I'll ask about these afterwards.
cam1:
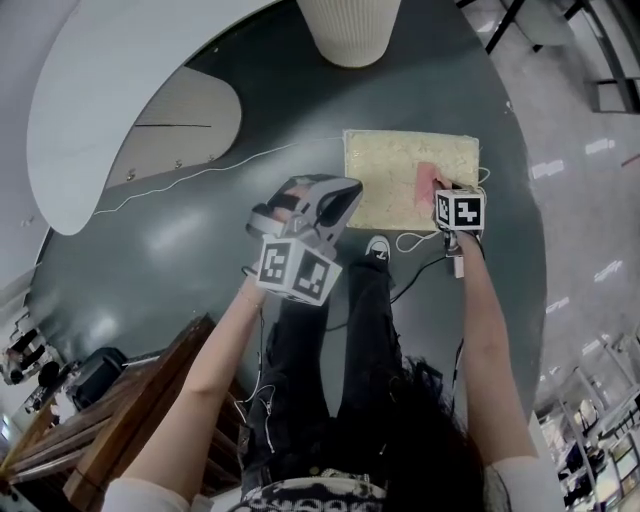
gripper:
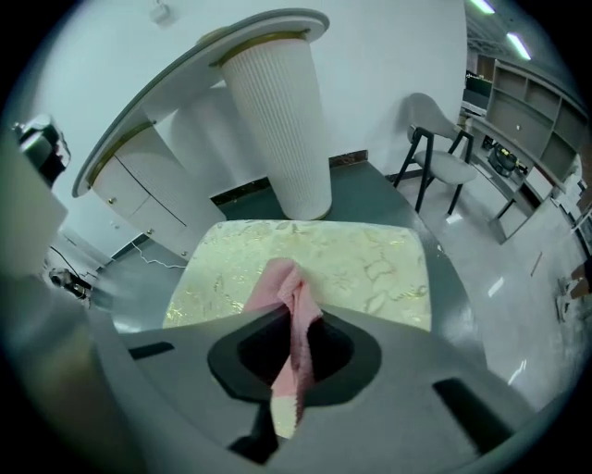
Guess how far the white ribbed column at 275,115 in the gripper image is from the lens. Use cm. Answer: ~33 centimetres.
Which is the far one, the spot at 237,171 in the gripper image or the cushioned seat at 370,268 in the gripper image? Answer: The spot at 237,171 in the gripper image.
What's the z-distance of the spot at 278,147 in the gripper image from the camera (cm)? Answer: ~41 centimetres.
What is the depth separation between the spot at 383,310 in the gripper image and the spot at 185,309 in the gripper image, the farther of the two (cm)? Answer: ~5 centimetres.
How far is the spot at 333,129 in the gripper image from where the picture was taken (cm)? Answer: ~76 centimetres.
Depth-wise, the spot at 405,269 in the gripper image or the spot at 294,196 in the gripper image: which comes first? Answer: The spot at 405,269 in the gripper image.
